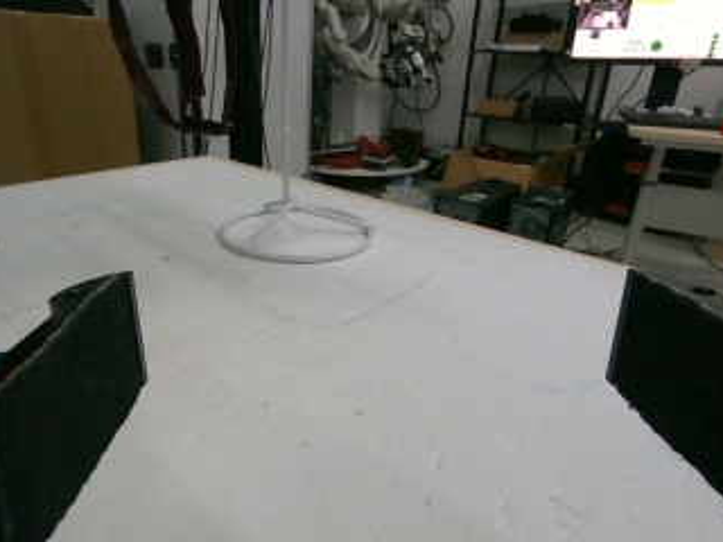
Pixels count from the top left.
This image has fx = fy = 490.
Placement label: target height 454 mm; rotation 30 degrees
[request] How far back from the lens is pixel (x=665, y=310)? [metres] Just the number.
[reply] 0.08
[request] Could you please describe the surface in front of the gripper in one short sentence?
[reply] It is a flat, white tabletop with some faint marks and scuffs.
[request] Report the depth value at pixel (x=561, y=159). [metres] Just the number.
[reply] 2.56
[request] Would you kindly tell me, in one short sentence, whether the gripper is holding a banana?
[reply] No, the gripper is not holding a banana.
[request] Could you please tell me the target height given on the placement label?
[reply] 454 mm
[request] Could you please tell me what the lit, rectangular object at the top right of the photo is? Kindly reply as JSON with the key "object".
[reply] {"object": "display screen"}
[request] How far into the scene is the spot at pixel (x=188, y=68), counting from the camera? [metres] Just the number.
[reply] 0.28
[request] i need the depth for pixel (x=349, y=274)
[metres] Just the number.
[reply] 0.37
